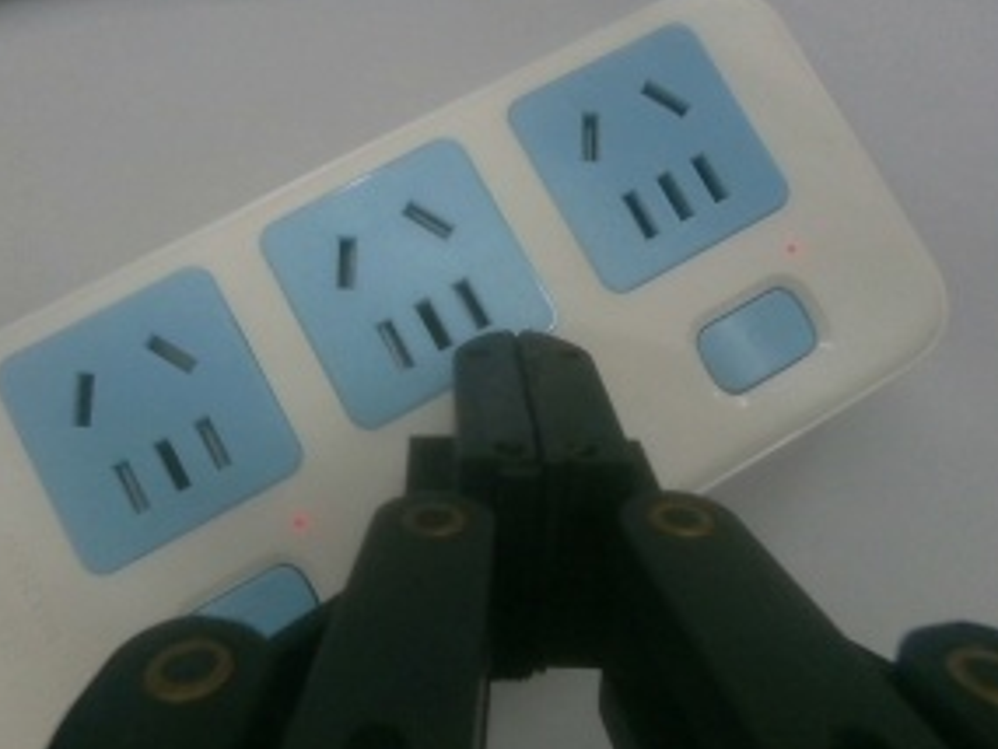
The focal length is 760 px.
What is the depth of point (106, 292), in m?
0.11
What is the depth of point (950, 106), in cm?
15.5
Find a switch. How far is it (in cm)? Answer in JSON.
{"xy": [754, 337], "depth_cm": 11.5}
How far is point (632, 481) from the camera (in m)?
0.08
